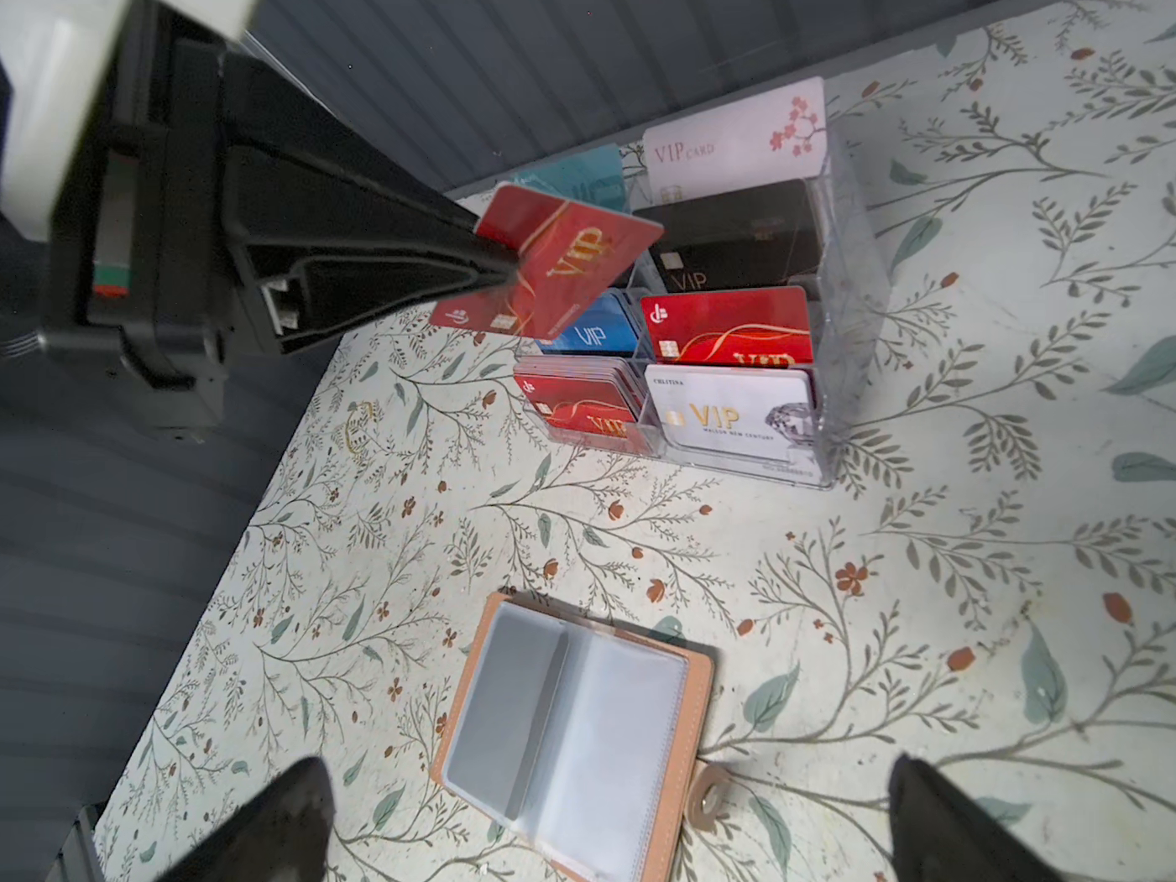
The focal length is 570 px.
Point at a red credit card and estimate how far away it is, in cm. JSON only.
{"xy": [745, 325], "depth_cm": 25.2}
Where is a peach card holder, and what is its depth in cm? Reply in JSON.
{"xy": [583, 702], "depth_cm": 28.1}
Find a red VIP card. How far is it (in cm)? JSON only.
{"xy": [583, 405], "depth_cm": 33.0}
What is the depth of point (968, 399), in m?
0.242
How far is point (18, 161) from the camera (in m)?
0.102
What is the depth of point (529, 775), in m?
0.278
